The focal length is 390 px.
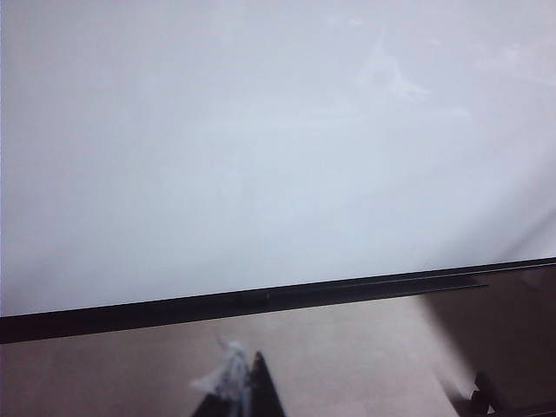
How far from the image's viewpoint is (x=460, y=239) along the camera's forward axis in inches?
19.34

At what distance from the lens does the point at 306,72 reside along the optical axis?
361 mm

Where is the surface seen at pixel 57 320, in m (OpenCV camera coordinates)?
(-0.250, 0.122, 0.436)

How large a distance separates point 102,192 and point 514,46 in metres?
0.427

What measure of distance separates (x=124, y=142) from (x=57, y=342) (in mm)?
1280

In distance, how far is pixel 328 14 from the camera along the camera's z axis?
1.113 ft

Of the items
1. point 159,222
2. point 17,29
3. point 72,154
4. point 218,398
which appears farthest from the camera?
point 159,222

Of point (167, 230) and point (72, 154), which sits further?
point (167, 230)

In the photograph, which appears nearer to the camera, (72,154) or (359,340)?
(72,154)

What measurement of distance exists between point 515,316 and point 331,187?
135.5cm

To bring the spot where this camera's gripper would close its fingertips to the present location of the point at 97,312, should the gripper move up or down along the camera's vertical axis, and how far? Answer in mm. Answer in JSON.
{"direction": "down", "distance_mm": 77}

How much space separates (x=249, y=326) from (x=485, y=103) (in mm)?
1187

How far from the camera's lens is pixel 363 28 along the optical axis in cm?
35.1

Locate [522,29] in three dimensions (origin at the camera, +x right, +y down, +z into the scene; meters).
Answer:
(0.228, -0.173, 0.379)

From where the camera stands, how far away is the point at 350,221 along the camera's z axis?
452mm

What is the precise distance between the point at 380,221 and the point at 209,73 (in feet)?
0.816

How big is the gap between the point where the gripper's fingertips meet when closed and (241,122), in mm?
305

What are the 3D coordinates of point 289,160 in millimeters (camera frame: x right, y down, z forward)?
(4, -50, 402)

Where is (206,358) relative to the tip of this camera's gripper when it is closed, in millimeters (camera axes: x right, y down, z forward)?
(-248, 447, 1194)

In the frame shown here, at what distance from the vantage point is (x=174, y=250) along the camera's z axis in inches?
16.94

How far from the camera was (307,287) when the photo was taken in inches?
18.94

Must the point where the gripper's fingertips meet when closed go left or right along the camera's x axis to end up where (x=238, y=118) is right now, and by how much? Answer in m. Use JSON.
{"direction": "left", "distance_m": 0.035}

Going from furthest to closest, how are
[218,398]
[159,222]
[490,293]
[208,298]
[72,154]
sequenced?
[490,293], [208,298], [159,222], [72,154], [218,398]

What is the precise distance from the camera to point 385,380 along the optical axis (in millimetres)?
1205

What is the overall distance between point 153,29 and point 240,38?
0.230 feet

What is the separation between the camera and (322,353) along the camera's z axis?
4.266 ft

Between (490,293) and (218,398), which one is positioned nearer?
(218,398)
